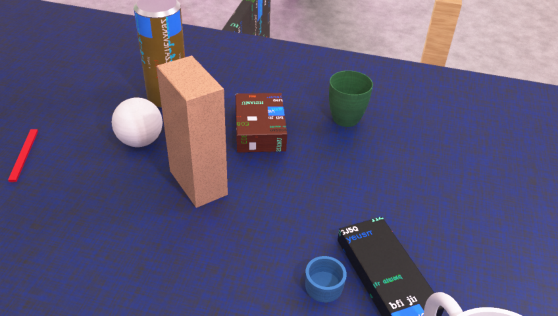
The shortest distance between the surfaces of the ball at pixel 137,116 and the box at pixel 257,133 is 8.6 cm.
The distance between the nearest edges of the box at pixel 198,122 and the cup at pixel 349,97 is 16.8 cm.
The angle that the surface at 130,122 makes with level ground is 51 deg.
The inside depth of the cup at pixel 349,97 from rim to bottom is 5.0 cm.
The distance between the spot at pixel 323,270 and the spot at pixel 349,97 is 22.3 cm.
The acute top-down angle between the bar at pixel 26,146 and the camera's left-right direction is 87 deg.
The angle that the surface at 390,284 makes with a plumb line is 90 deg.
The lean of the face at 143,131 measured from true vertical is 14 deg.
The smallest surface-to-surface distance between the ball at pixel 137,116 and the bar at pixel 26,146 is 9.8 cm.
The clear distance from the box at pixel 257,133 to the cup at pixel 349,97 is 5.7 cm.
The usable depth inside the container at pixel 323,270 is 1.9 cm.
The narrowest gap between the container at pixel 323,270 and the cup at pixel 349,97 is 21.5 cm.
